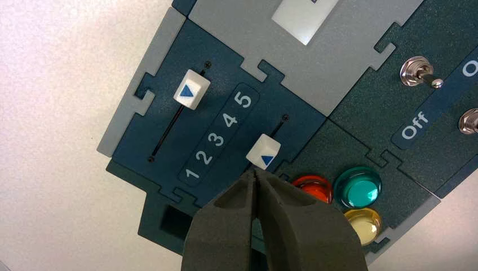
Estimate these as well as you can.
I'm curious how wide the bottom slider at pixel x=262, y=151 is.
1.4 centimetres
What's the length of the vector from the bottom slider at pixel x=262, y=151 to the twin white slider at pixel x=191, y=89?
5.3 centimetres
